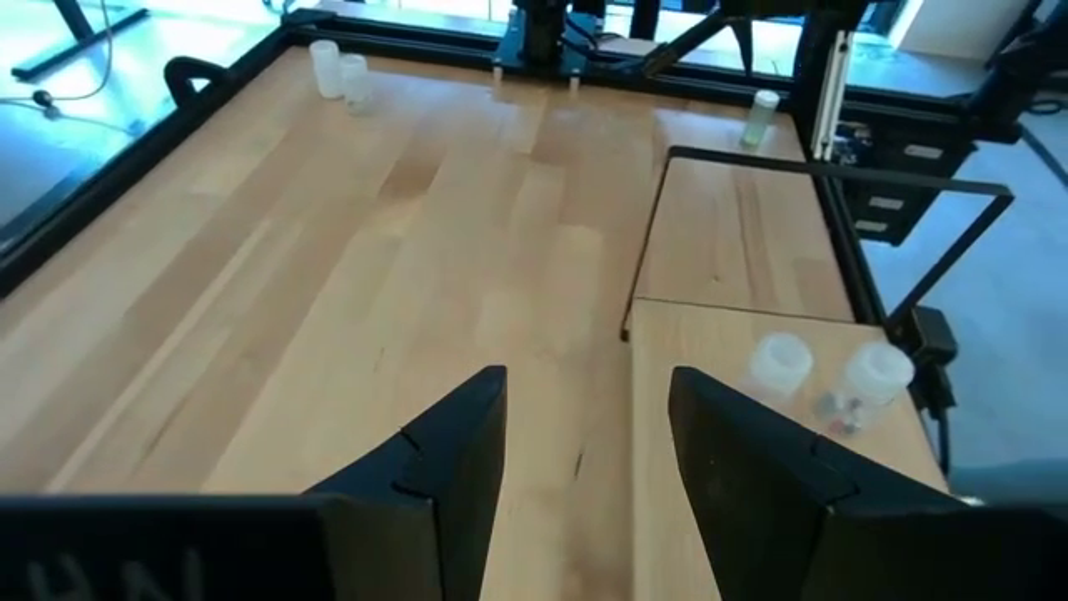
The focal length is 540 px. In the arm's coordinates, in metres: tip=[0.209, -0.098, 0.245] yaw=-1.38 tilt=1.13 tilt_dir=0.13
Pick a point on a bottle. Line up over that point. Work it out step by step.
Bottle: at (880, 369)
Spot straight below the gripper: below the image
Offset right in the image ≈ 0.211 m
Offset up in the image ≈ 0.132 m
Image right, in the arm's axes = (cos(yaw), sin(yaw)) = (cos(-1.38), sin(-1.38)) = (0.190, -0.982)
Image up, in the arm's axes = (-sin(yaw), cos(yaw)) = (0.982, 0.190)
Move = offset right × image right + offset up × image up = 0.211 × (0.190, -0.982) + 0.132 × (0.982, 0.190) = (0.170, -0.182) m
New position = tip + move = (0.209, -0.098) + (0.170, -0.182) = (0.379, -0.280) m
Distance to move = √(0.170² + (-0.182)²) = 0.249 m
Lined up to begin with (within 0.02 m)? 0.249 ≥ 0.02, so no
